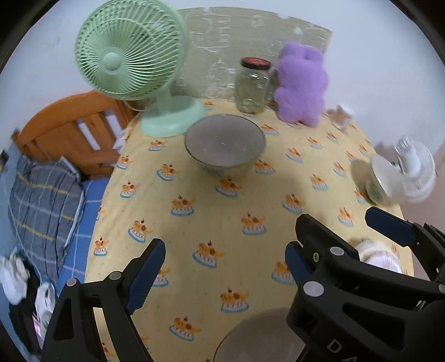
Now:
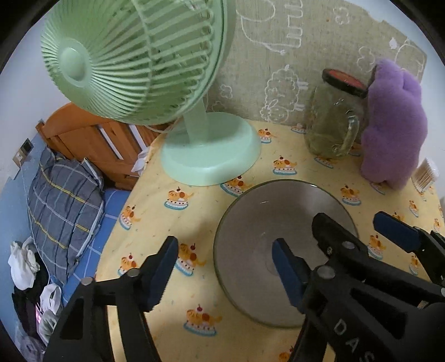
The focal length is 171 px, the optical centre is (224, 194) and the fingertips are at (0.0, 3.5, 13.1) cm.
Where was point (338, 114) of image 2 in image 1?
[252, 84]
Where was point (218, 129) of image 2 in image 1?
[178, 105]
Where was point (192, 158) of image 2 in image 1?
[162, 121]
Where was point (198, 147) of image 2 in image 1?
[166, 116]
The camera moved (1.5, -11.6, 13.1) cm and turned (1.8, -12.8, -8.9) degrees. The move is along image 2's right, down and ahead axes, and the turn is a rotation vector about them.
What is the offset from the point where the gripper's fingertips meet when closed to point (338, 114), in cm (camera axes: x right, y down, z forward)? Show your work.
In image 1: (252, 84)
Lens distortion: too large to triangulate
Depth by eye ≈ 17.3 cm
Right of the camera ≈ 15.2 cm
Down from the camera ≈ -10.6 cm
From the fingertips = (right, down, depth) - fingertips = (15.2, -10.6, 17.3) - (0.0, 3.5, 13.1) = (15.2, -14.1, 4.2) cm
Would the fingertips close on that exact spot? no
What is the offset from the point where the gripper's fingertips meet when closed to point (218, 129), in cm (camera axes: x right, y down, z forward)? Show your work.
In image 1: (178, 105)
Lens distortion: too large to triangulate
Depth by eye ≈ 27.6 cm
Right of the camera ≈ -1.0 cm
Down from the camera ≈ -11.0 cm
From the fingertips = (right, down, depth) - fingertips = (-1.0, -11.0, 27.6) - (0.0, 3.5, 13.1) = (-1.0, -14.5, 14.5) cm
Would the fingertips close on that exact spot? no
